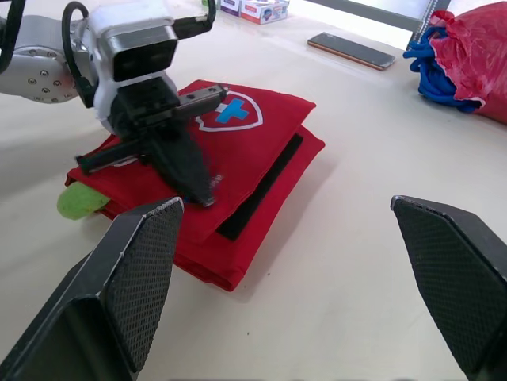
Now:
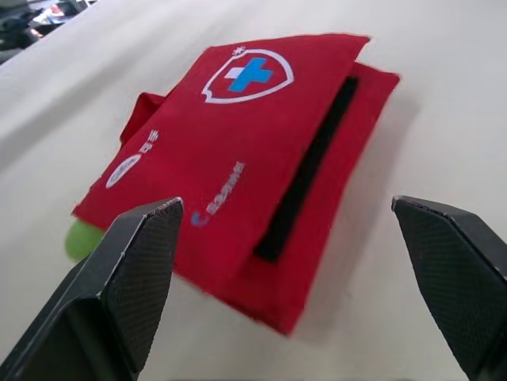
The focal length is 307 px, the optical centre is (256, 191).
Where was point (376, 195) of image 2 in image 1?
[296, 218]
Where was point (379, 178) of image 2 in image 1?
[299, 208]
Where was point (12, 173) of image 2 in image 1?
out of view
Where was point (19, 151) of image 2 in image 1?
out of view
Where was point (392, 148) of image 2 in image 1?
[311, 190]
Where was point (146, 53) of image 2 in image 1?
hidden
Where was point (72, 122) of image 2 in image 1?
hidden
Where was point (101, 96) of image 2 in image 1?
hidden
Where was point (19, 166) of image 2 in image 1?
out of view
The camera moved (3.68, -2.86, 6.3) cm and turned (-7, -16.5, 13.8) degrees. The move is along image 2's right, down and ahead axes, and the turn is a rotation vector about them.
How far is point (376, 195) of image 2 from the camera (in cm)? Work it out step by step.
Same point in image 1: (296, 218)
Lens distortion: small
Without the rotation = (296, 218) rotated by (7, 16.5, -13.8) degrees = (393, 159)
Shift in y = 159 - 195 = -36 px
Pixels from centre = 159 - 191 = -32 px
Depth = (focal length * move down - pixels from centre * move ahead) / shift = (307 * (-2.86) - (-32) * 6.3) / (-36) = (-878.02 - (-201.6)) / (-36) = -676.42 / (-36) = 18.8 cm
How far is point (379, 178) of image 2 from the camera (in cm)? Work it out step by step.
Same point in image 1: (299, 208)
Lens distortion: small
Without the rotation = (299, 208) rotated by (7, 16.5, -13.8) degrees = (394, 147)
Shift in y = 147 - 178 = -31 px
Pixels from centre = 147 - 191 = -44 px
Depth = (focal length * move down - pixels from centre * move ahead) / shift = (307 * (-2.86) - (-44) * 6.3) / (-31) = (-878.02 - (-277.2)) / (-31) = -600.82 / (-31) = 19.4 cm
